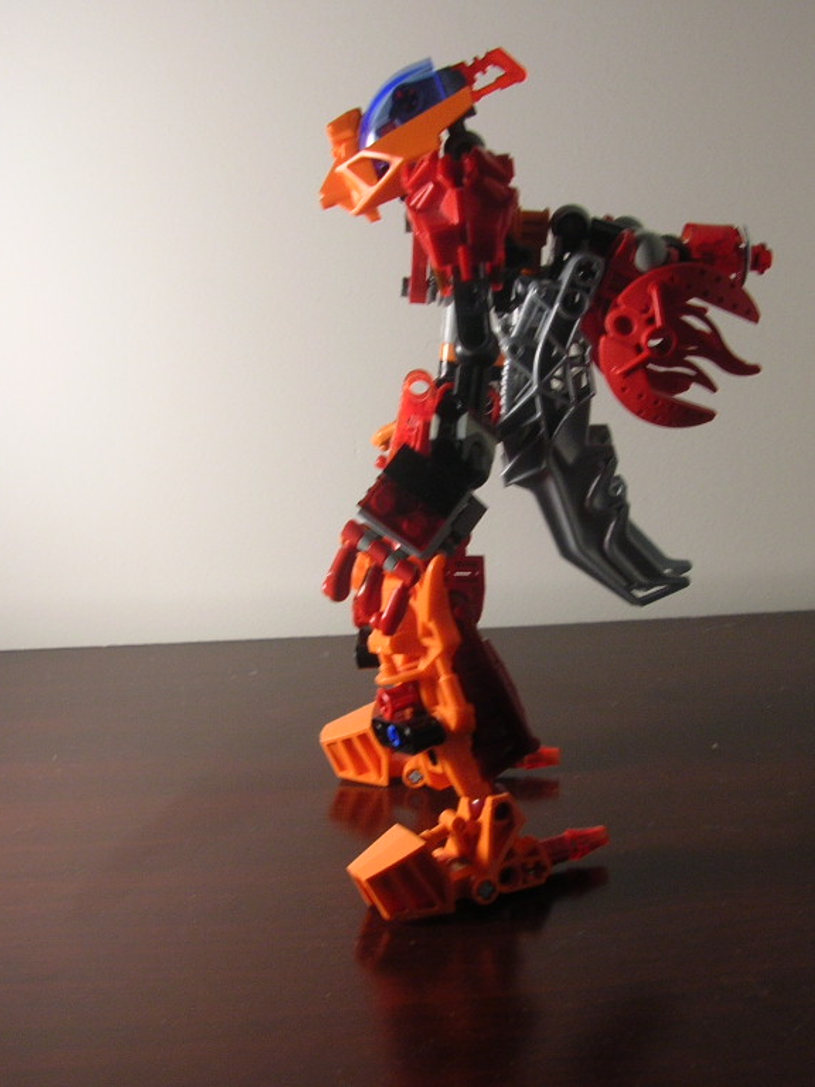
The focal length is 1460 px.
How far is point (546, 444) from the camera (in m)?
0.34
